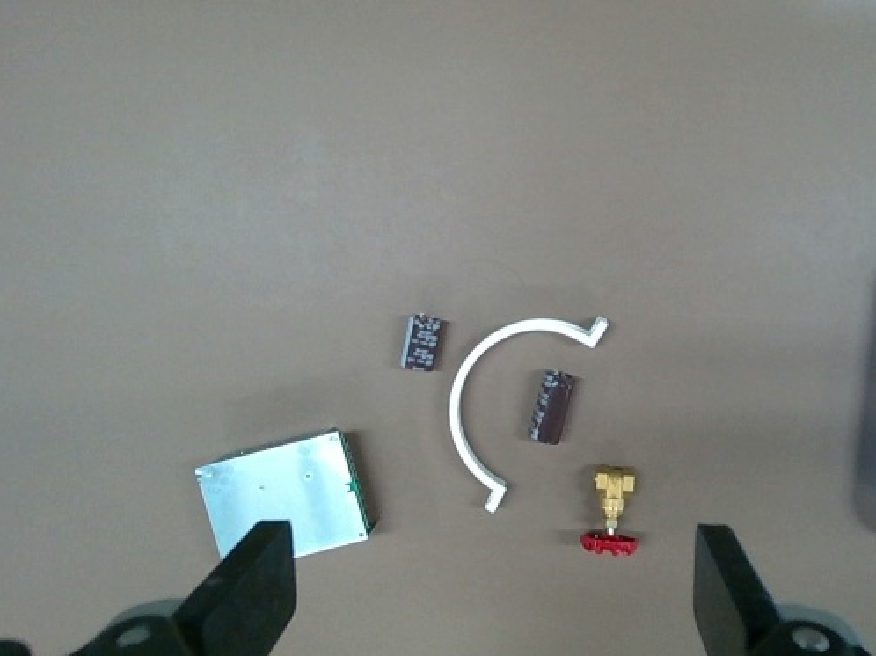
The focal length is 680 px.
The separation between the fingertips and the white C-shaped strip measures 43.8 centimeters.
